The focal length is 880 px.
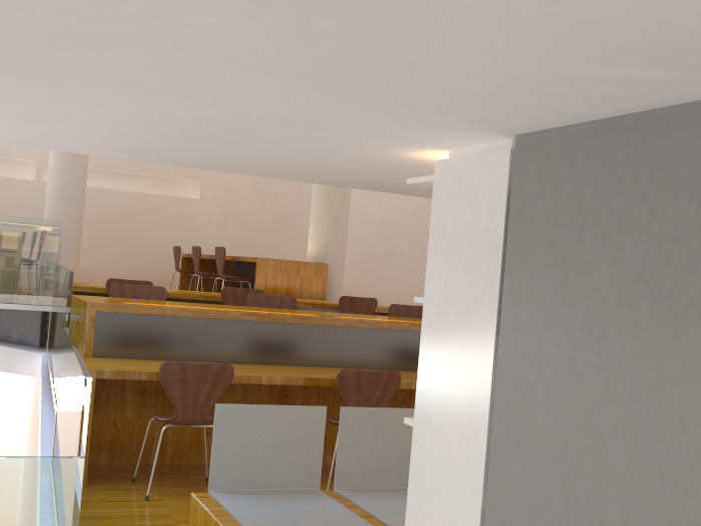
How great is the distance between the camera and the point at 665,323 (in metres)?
1.58

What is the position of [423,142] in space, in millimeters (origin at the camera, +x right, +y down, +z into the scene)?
(186, -306, 2263)

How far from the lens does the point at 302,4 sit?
3.83ft

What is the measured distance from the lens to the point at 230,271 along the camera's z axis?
11842 millimetres

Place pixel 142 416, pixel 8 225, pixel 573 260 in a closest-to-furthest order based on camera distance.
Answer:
1. pixel 573 260
2. pixel 142 416
3. pixel 8 225

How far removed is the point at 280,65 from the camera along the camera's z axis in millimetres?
1524

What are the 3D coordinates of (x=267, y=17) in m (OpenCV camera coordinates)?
(-0.12, -0.35, 1.24)

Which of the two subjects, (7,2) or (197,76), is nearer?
(7,2)

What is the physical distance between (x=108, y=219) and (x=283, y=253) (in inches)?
100.0

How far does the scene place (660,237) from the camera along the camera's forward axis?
5.28ft

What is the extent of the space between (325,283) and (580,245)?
7.25m

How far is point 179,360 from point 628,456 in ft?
12.8

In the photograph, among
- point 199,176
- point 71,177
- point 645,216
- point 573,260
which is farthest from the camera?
point 199,176

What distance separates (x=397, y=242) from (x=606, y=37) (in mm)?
10297

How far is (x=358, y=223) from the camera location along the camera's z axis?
12.6 meters

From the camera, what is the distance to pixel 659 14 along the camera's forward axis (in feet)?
3.62

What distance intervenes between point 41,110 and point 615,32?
1.53m

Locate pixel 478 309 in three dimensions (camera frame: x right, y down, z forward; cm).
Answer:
(30, 11, 213)

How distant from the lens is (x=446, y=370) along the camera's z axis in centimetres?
223

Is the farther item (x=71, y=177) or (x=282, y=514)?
(x=71, y=177)

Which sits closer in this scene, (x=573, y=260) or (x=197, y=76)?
(x=197, y=76)

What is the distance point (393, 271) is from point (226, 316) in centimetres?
638

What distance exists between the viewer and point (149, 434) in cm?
510
